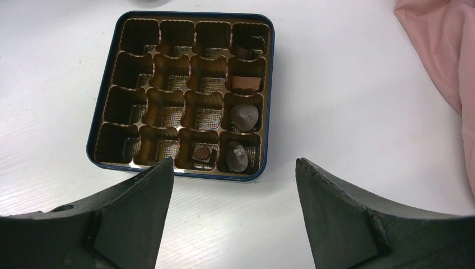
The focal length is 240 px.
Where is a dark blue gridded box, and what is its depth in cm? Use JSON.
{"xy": [189, 65], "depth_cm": 29.1}
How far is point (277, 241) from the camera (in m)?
0.265
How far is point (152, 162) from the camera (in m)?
0.282
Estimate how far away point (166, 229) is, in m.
0.275
